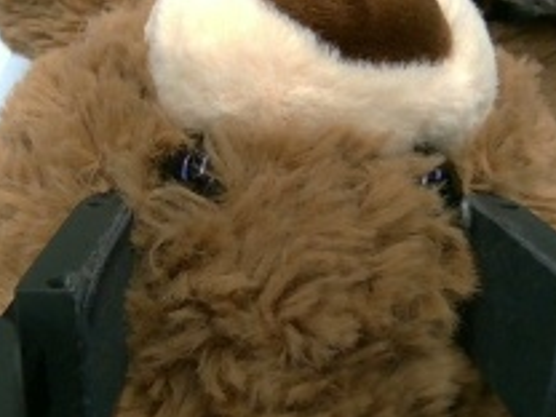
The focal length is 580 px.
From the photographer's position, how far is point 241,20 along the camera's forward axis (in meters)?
0.089

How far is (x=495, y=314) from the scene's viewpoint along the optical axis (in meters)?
0.085

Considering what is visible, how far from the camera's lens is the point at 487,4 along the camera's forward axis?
0.164 metres

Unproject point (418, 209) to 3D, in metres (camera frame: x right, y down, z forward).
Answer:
(0.021, 0.000, 0.089)

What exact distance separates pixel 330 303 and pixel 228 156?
27mm

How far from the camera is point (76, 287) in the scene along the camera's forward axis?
67 millimetres

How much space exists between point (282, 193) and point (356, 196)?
0.011 metres

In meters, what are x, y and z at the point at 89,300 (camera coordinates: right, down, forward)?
(-0.023, 0.011, 0.068)

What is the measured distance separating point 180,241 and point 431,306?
0.038 meters

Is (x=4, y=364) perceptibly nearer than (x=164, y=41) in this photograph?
Yes

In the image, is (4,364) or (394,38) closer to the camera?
(4,364)

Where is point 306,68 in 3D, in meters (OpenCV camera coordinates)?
(0.004, -0.021, 0.088)

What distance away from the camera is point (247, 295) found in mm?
84

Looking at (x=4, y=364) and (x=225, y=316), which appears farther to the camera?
(x=225, y=316)

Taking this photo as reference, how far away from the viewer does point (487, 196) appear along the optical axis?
0.097 meters

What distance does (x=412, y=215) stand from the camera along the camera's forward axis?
0.089 m

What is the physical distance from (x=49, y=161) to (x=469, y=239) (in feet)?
0.231

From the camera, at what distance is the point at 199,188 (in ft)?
0.299

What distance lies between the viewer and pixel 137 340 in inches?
3.30

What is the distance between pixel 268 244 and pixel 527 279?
0.035 m
